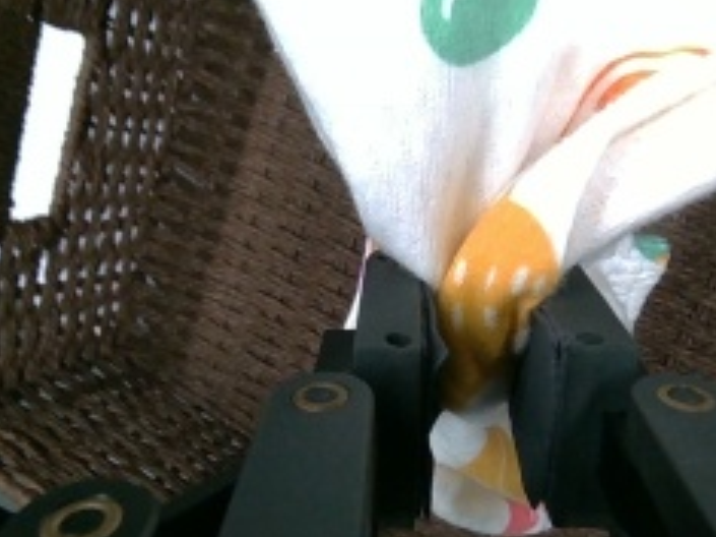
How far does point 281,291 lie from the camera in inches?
13.08

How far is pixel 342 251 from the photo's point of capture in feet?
1.037

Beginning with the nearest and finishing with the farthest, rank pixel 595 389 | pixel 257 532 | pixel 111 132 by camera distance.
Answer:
pixel 257 532 < pixel 595 389 < pixel 111 132

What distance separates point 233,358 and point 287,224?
7.9 cm

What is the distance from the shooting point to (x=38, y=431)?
0.298m

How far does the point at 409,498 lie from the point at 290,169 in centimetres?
25.2

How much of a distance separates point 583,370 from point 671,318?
214 millimetres

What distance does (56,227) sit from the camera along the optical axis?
296 millimetres

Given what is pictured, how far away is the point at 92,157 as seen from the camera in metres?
0.298

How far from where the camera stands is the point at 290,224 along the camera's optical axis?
324 mm

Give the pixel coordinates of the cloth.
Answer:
[565,105]

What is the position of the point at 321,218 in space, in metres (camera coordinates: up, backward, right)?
(0.024, -0.317, -0.016)

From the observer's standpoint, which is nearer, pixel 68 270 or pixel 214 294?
pixel 68 270

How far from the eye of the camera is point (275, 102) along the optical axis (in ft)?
1.032

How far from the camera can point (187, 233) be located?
1.138 ft

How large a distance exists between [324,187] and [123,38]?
0.104 metres

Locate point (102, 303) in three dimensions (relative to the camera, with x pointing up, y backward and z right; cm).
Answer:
(-1.8, -34.5, -12.8)

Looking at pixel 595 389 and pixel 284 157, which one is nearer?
pixel 595 389
